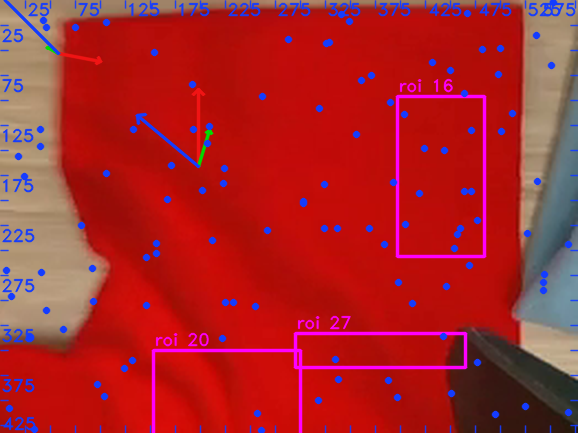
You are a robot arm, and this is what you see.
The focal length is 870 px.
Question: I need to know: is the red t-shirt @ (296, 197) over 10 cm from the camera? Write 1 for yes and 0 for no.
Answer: 1

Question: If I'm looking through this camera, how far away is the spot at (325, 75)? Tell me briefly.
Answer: Looks like 29.8 cm.

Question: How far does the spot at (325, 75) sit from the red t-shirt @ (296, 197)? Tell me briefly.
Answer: roughly 4.2 cm

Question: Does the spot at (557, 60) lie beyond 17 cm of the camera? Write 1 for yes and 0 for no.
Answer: 1

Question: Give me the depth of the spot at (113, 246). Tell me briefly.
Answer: That's 29.5 cm.

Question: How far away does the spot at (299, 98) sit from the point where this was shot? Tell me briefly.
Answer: Roughly 29.7 cm.

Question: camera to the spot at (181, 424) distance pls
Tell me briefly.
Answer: Estimated at 30.2 cm.

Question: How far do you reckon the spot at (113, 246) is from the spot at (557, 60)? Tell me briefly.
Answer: ~16.4 cm

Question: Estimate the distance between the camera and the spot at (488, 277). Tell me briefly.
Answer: Looks like 30.7 cm.

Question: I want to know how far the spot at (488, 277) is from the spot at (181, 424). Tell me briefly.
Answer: 11.9 cm

